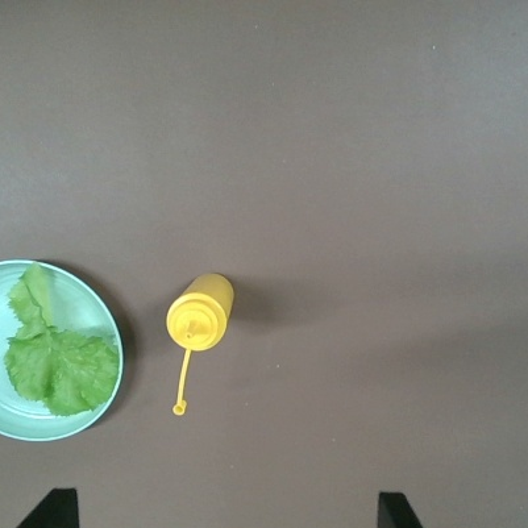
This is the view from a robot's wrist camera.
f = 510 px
Q1. In the camera's image, would moving the yellow squeeze bottle @ [200, 312] straight to the right head it toward the lettuce leaf @ [54, 362]?
A1. No.

Q2. Which half of the picture would contain the lettuce leaf @ [54, 362], right or left, after a flip that keeps the top and bottom edges where they are?
A2. Right.

